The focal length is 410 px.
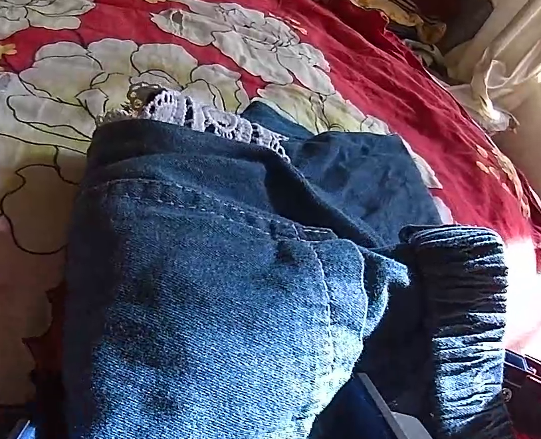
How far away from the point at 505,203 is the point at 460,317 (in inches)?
11.41

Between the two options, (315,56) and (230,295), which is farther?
(315,56)

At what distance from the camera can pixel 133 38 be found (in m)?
0.229

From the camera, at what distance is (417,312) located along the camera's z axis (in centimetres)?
11.2

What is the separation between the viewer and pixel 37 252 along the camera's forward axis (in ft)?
0.369

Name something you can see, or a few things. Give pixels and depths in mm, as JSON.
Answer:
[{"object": "dark blue denim pants", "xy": [207, 329], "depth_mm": 82}]

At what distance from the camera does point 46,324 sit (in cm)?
10.0

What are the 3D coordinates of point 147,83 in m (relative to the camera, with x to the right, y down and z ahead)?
(-0.063, -0.075, 0.205)

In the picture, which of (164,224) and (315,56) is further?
(315,56)

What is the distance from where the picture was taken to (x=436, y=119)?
0.392m

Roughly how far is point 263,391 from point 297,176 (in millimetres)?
75

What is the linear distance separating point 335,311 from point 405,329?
0.029 m

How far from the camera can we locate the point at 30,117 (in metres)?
0.151

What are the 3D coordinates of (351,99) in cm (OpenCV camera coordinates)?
(7.0, -10.3, 33.5)

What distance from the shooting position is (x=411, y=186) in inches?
8.23

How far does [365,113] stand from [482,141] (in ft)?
0.635

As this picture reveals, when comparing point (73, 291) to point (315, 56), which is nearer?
point (73, 291)

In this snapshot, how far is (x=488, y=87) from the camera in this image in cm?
138.1
